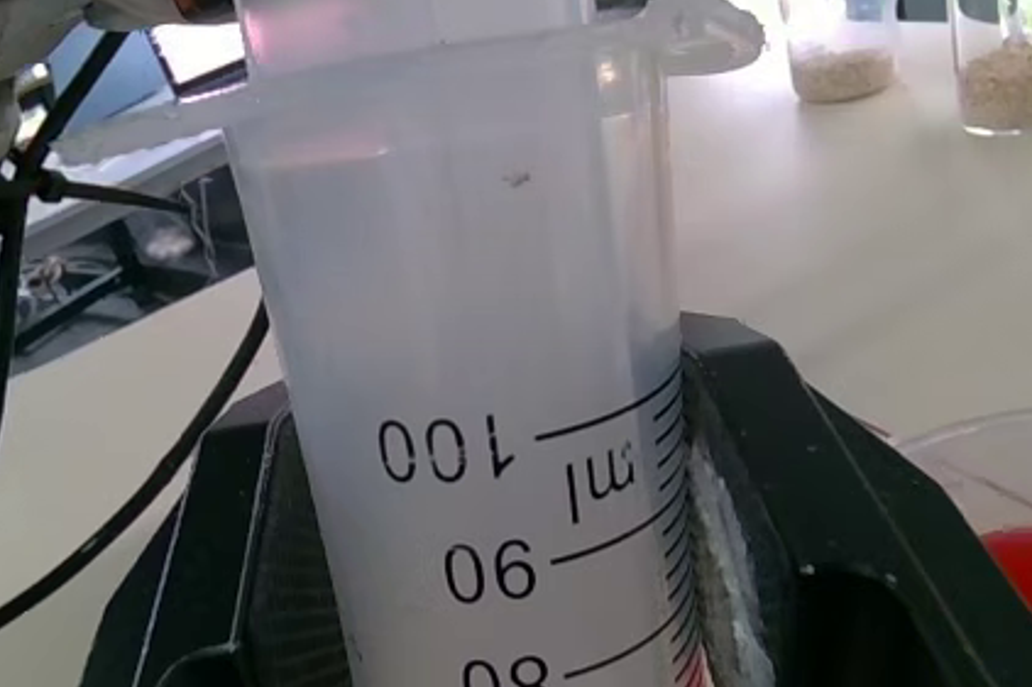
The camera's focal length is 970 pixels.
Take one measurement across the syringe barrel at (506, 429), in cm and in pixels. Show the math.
Physical span ≈ 3.0 cm
Endpoints: (305, 457), (681, 406)
Span in pixels = sqrt((681 - 305)^2 + (457 - 406)^2) = 379 px
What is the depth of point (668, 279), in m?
0.076
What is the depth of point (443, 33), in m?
0.068
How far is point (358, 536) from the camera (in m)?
0.077
